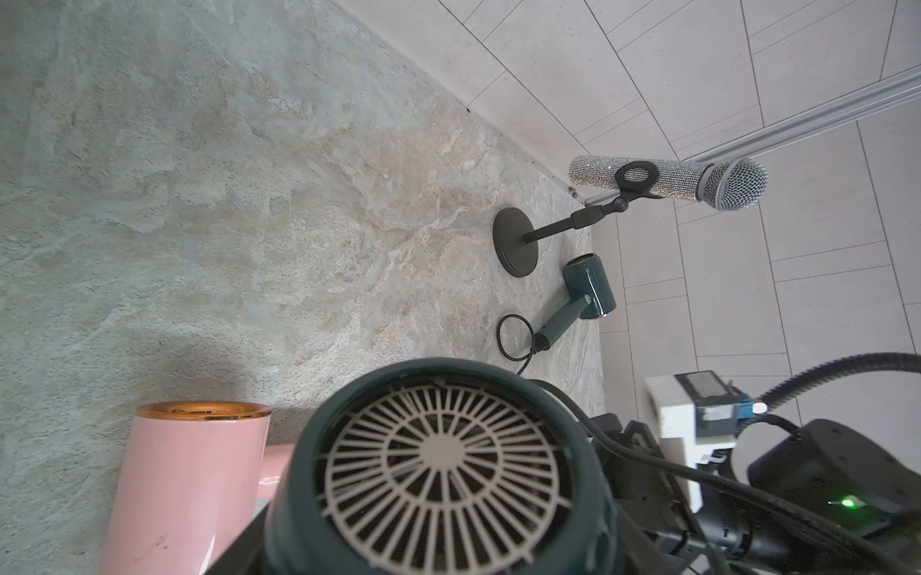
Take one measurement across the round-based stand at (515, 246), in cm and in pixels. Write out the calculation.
True span: about 11.2 cm
Opposite edges: (507, 207), (522, 276)
Apparent span = sqrt((522 - 507)^2 + (276 - 207)^2) = 71 px
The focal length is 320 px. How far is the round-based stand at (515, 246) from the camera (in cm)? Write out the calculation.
Distance from the camera = focal length * true span / apparent span = 320 * 11.2 / 71 = 50.5 cm
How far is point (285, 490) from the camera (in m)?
0.062
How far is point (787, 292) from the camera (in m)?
0.603
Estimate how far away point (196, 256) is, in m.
0.251
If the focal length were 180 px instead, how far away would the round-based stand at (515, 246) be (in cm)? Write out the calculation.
Distance from the camera = focal length * true span / apparent span = 180 * 11.2 / 71 = 28.4 cm
